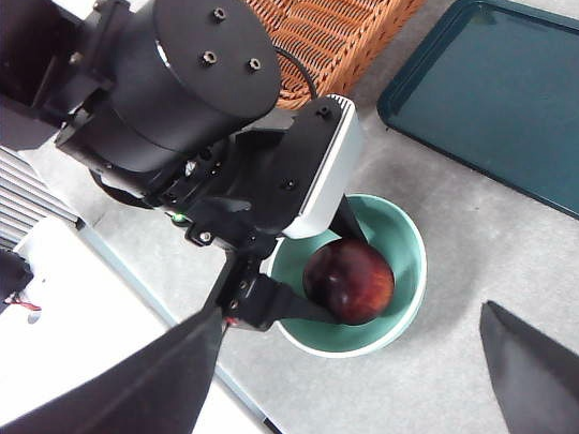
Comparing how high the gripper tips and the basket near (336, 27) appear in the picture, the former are lower.
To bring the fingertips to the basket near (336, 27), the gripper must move 1.5 cm left, 5.9 cm up and 44.3 cm forward.
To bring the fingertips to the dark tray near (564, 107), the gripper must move 17.2 cm right, 0.1 cm up and 28.9 cm forward.
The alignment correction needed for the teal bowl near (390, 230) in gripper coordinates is 2.8 cm right and 6.8 cm down.
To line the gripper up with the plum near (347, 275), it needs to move 0.2 cm left.
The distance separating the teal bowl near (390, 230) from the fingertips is 21.6 cm.
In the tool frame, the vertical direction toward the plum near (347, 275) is down.
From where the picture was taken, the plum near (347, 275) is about 29.7 cm away.
